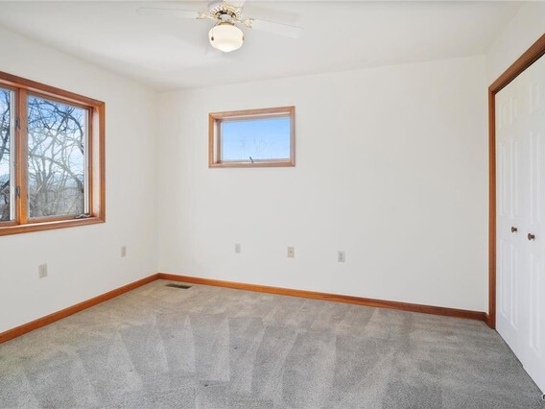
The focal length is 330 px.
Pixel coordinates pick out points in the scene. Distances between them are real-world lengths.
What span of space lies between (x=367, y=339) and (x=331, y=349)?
0.36 metres

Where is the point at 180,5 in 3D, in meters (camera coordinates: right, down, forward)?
(-0.61, -1.32, 2.18)

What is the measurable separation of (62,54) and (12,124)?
0.78 metres

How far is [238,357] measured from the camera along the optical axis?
228cm

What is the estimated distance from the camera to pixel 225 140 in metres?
4.04

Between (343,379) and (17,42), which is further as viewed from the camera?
(17,42)

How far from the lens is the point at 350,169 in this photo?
11.1 feet

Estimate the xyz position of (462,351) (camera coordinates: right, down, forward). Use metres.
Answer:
(1.37, 1.06, 2.38)

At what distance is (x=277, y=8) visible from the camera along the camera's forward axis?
7.17 feet

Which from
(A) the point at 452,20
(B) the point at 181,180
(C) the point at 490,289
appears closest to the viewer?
(A) the point at 452,20

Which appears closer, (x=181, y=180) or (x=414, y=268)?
(x=414, y=268)

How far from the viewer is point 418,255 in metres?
3.20

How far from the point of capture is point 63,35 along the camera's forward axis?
2576 mm

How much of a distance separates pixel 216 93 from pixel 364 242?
242cm

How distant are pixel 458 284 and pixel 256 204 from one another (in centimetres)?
218

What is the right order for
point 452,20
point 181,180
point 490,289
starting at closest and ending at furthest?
point 452,20
point 490,289
point 181,180

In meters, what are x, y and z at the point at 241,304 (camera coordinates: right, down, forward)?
(-0.32, 1.02, 3.33)

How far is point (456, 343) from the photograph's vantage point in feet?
8.24

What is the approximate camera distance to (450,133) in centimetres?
307

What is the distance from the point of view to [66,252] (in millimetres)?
3038

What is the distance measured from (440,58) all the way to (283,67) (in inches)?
57.3

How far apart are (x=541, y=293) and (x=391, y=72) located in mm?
2256
